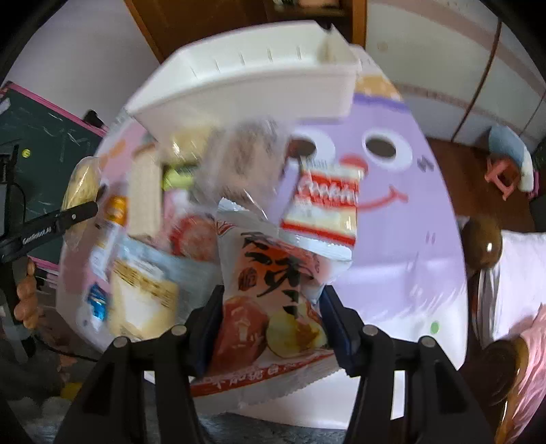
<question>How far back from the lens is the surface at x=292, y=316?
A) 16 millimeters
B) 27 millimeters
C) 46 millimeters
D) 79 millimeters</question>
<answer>D)</answer>
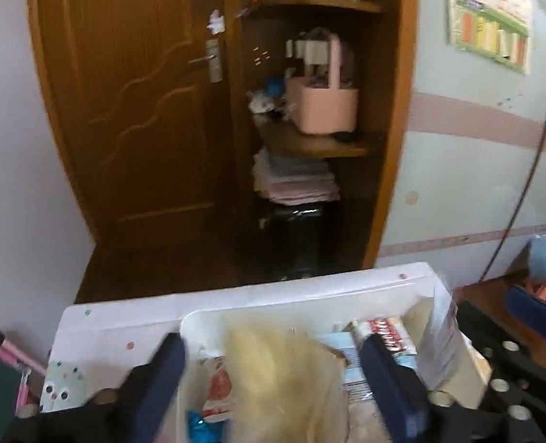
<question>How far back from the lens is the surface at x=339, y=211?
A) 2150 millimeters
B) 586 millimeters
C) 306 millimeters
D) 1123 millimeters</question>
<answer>D)</answer>
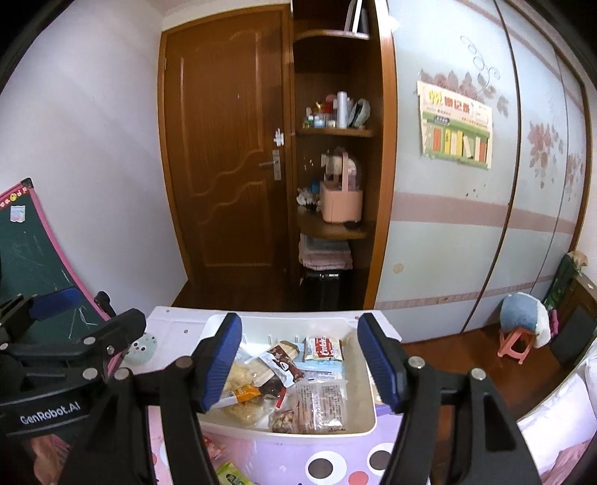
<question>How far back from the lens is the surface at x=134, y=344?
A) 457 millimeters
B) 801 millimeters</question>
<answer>A)</answer>
